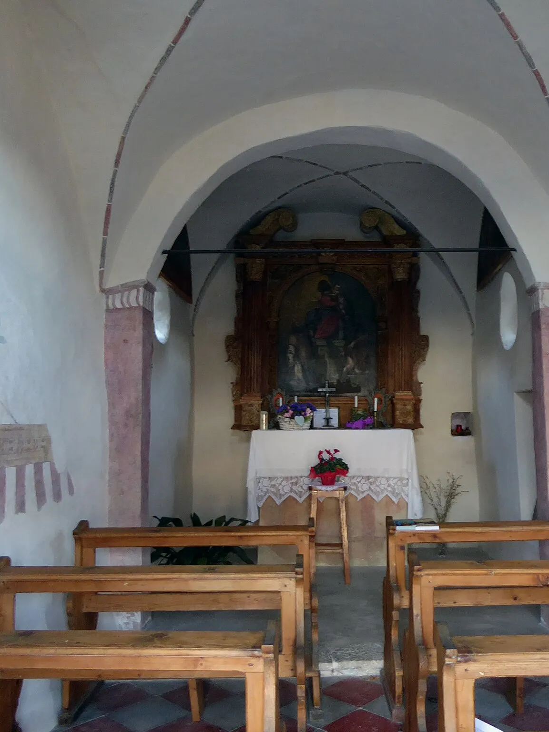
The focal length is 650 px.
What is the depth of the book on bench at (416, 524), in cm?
389.3
